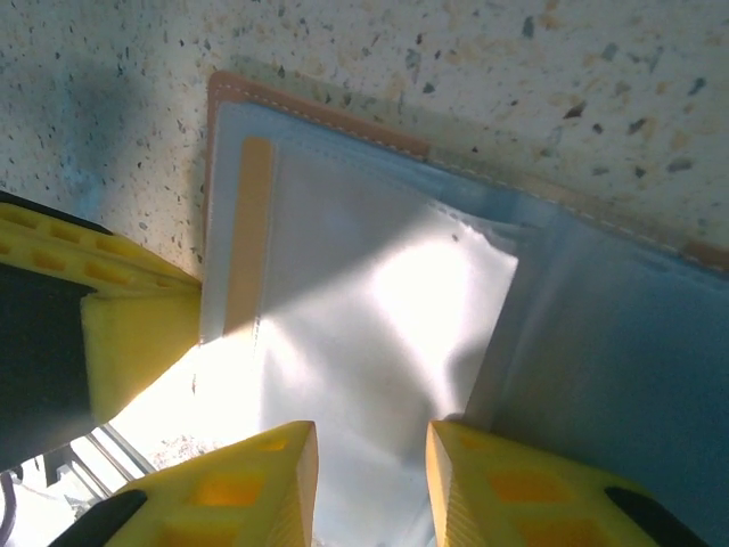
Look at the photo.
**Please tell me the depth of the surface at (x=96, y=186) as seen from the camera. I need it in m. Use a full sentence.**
Along the camera's viewing axis, the surface at (x=96, y=186) is 0.158 meters out.

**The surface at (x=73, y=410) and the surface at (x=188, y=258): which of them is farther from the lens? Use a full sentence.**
Ranking the surface at (x=73, y=410) and the surface at (x=188, y=258) by depth, the farther comes out as the surface at (x=188, y=258).

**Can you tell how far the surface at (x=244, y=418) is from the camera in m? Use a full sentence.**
Along the camera's viewing axis, the surface at (x=244, y=418) is 0.136 meters out.

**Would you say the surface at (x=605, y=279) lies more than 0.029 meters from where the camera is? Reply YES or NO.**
YES

